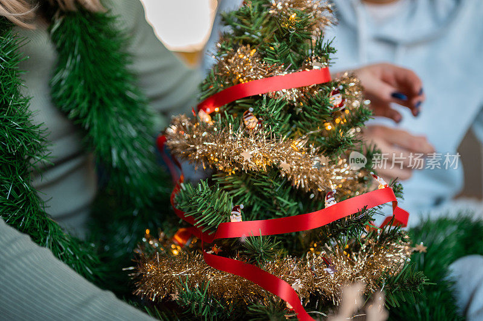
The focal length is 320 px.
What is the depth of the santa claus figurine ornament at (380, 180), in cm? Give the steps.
Endpoints: (372, 172), (380, 189)
Physical size: about 2.2 cm
Size in pixels = sqrt((380 - 372)^2 + (189 - 172)^2) = 19 px
Distance = focal length * physical size / size in pixels = 320 * 2.2 / 19 = 37.1 cm
